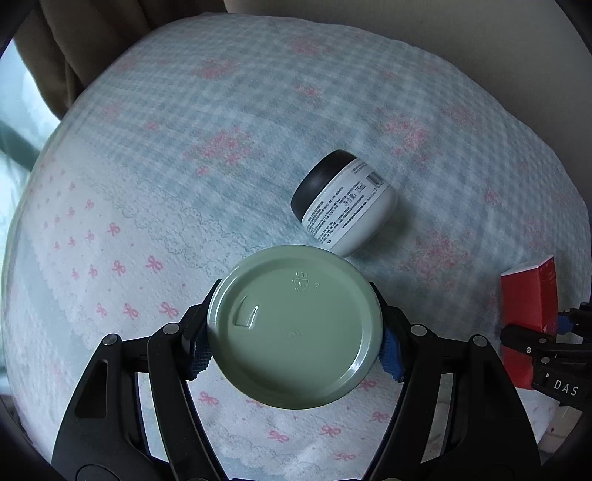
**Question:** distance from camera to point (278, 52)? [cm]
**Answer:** Around 21.5 centimeters

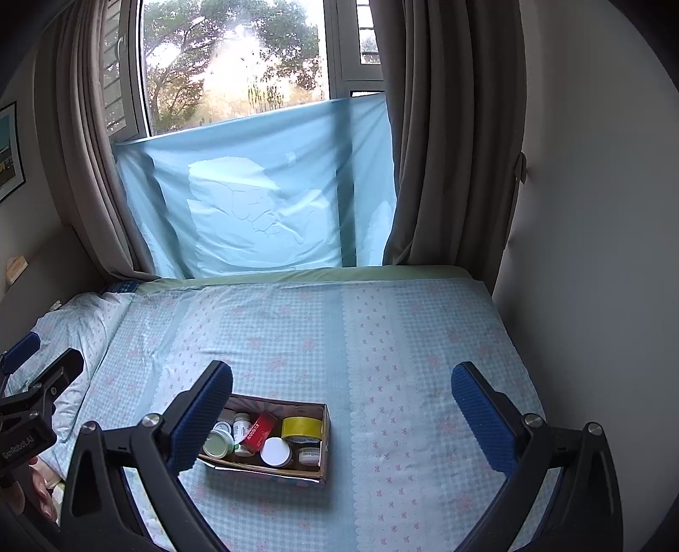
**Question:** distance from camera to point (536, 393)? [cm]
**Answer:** Around 55.1 centimeters

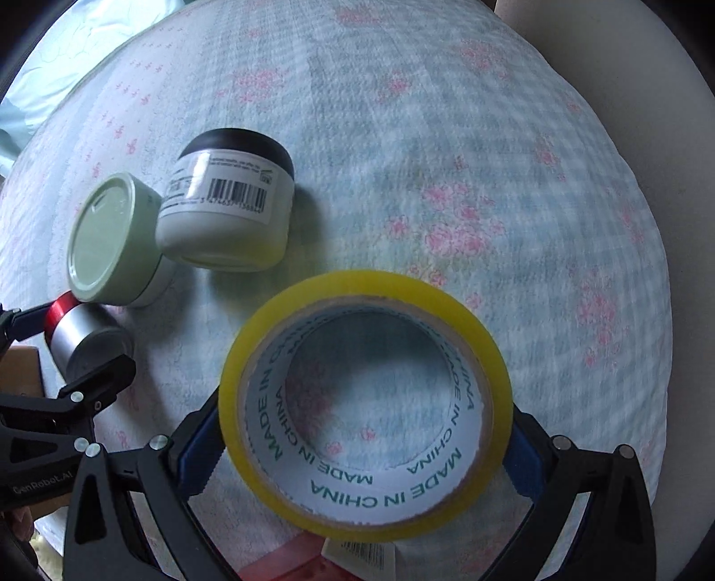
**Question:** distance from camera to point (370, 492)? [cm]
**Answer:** Around 9.0 centimeters

